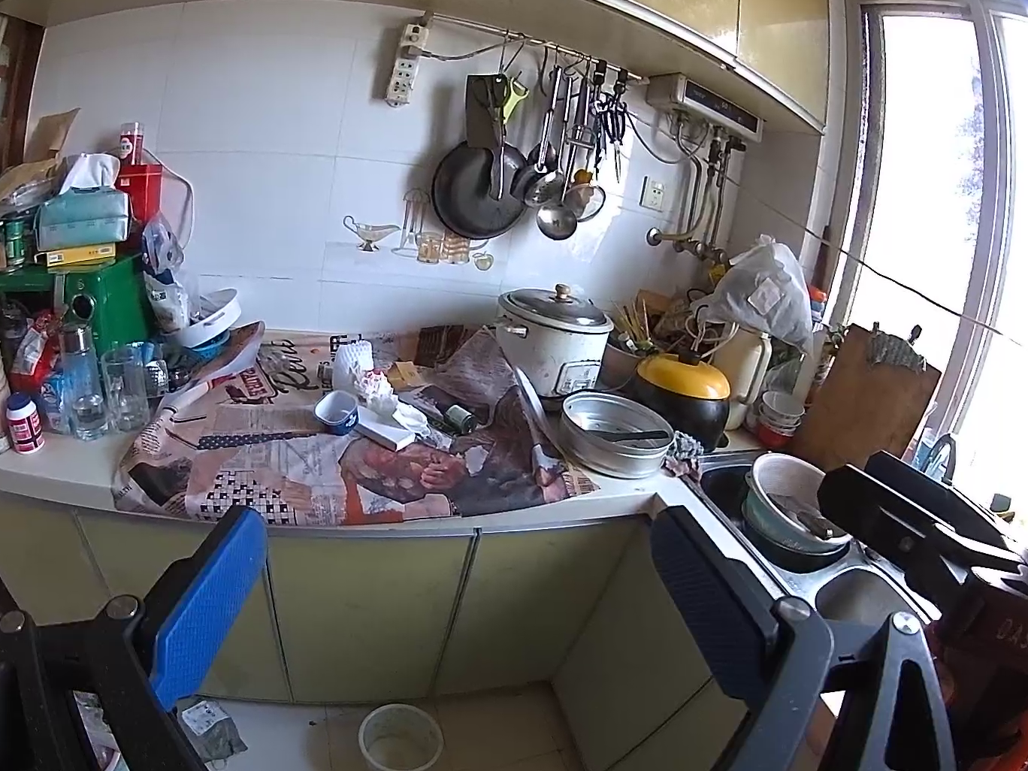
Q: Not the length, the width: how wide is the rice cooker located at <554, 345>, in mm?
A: 232 mm.
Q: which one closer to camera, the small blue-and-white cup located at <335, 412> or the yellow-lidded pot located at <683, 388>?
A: The small blue-and-white cup.
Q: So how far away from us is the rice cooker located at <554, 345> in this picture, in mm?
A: 881 mm.
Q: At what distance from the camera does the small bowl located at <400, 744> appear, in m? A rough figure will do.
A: 0.83 m.
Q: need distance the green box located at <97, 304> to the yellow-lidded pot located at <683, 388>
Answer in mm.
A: 1130 mm.
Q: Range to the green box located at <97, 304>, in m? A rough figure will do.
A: 0.61 m.
